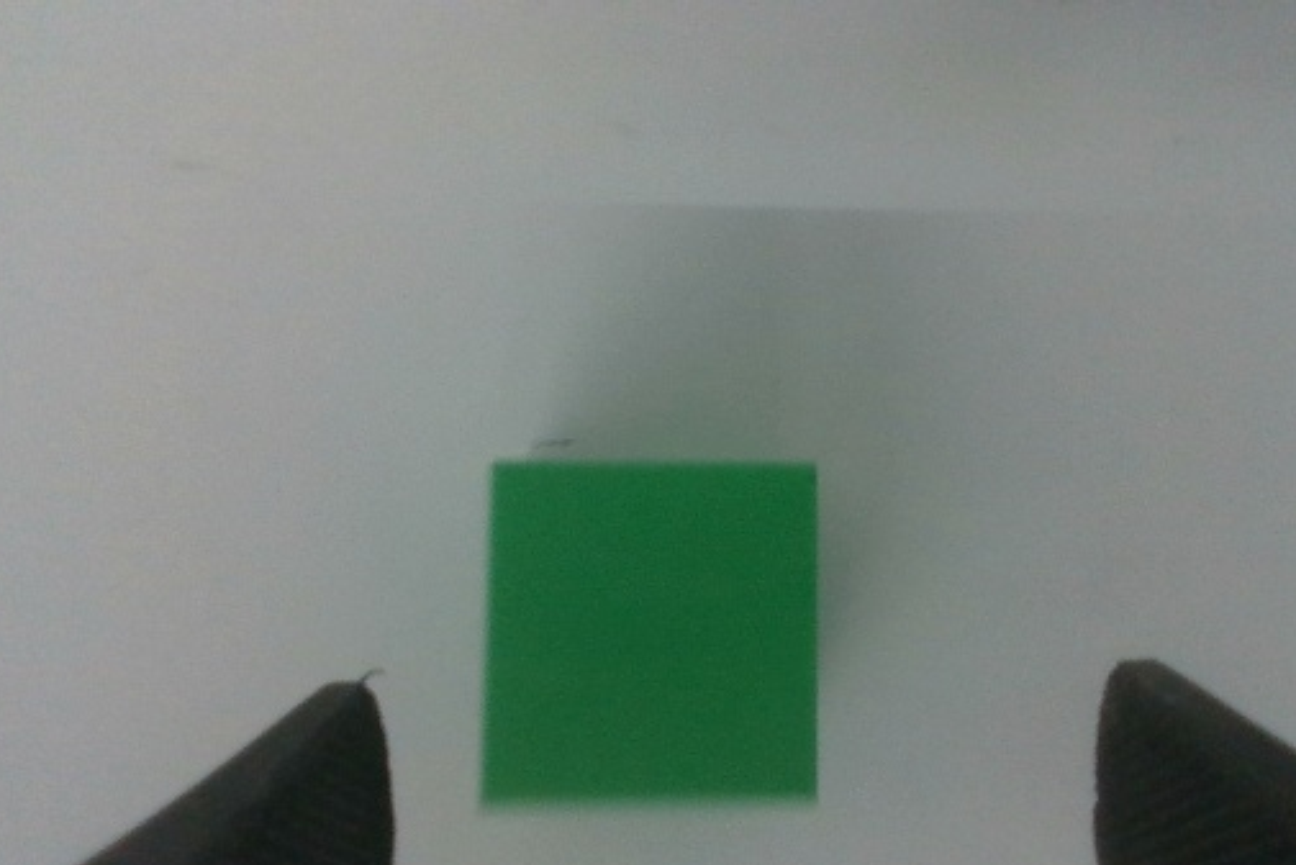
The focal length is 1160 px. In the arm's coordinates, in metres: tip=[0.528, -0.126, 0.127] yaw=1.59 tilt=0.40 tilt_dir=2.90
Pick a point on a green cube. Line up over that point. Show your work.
Green cube: pixel (650, 632)
Spot straight below the gripper: (694, 682)
Error right in the image ~ -0.007 m
Error up in the image ~ 0.007 m
Image right, in the arm's axes = (cos(yaw), sin(yaw)) = (cos(1.59), sin(1.59)) = (-0.019, 1.000)
Image up, in the arm's axes = (-sin(yaw), cos(yaw)) = (-1.000, -0.019)
Move = error right * image right + error up * image up = -0.007 * (-0.019, 1.000) + 0.007 * (-1.000, -0.019) = (-0.007, -0.007) m
Goal = tip + move = (0.528, -0.126) + (-0.007, -0.007) = (0.521, -0.133) m
Distance to move = sqrt((-0.007)**2 + (-0.007)**2) = 0.010 m
Already lined up (within 0.02 m)? 0.010 < 0.02, so yes
